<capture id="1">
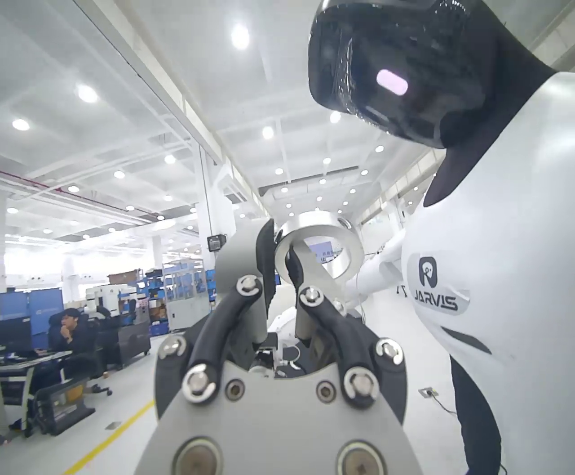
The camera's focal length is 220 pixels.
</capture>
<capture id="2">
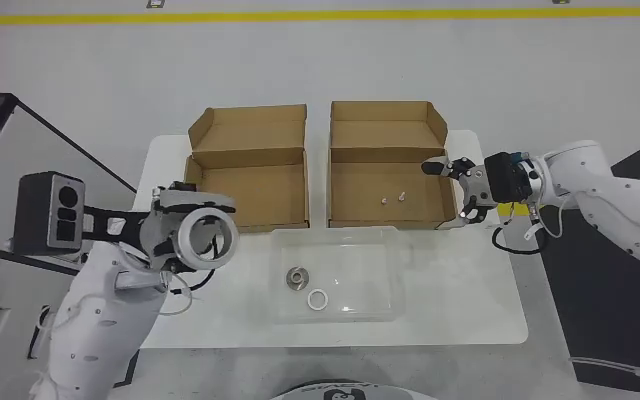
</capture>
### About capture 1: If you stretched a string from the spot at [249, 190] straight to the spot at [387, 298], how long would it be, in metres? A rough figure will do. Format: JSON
{"value_m": 5.4}

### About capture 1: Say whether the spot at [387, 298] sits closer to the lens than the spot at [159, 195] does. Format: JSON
{"value": true}

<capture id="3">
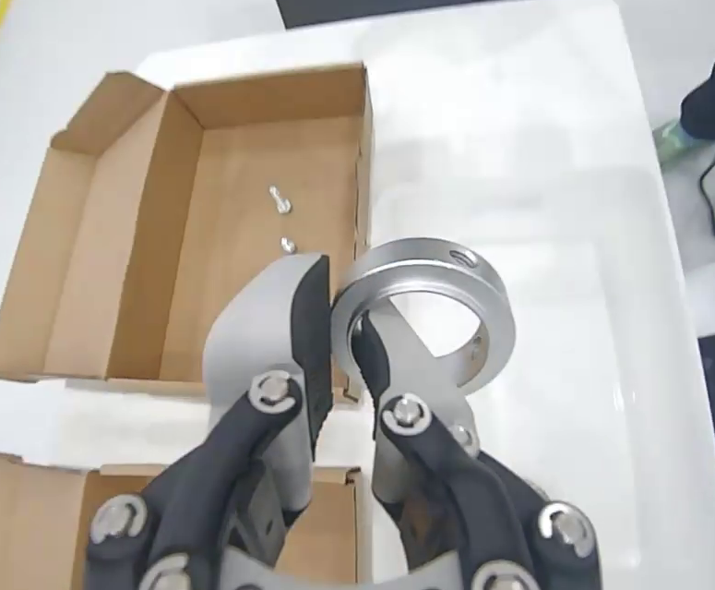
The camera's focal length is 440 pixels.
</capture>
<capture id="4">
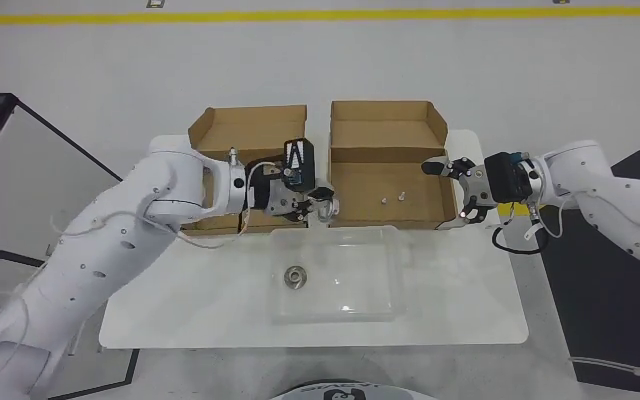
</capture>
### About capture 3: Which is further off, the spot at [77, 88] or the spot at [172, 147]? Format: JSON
{"value": "spot at [77, 88]"}

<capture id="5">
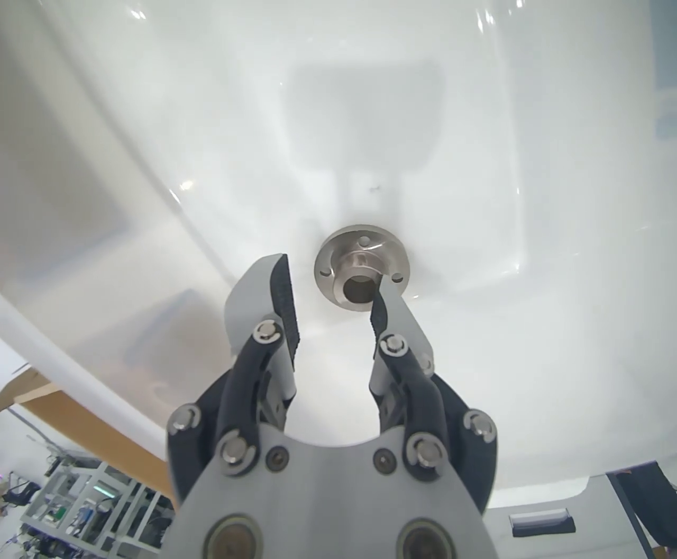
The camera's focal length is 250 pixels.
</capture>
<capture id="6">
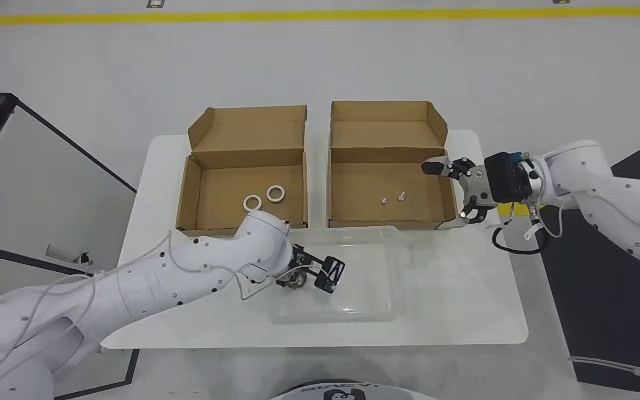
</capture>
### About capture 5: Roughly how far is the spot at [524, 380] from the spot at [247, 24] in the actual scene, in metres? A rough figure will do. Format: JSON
{"value_m": 0.3}

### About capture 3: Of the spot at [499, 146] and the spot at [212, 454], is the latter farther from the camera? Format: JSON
{"value": false}

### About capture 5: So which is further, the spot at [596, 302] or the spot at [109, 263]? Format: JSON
{"value": "spot at [109, 263]"}

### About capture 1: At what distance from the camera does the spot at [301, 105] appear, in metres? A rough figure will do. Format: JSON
{"value_m": 4.9}

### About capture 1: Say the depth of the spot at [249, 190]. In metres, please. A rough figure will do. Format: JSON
{"value_m": 7.6}

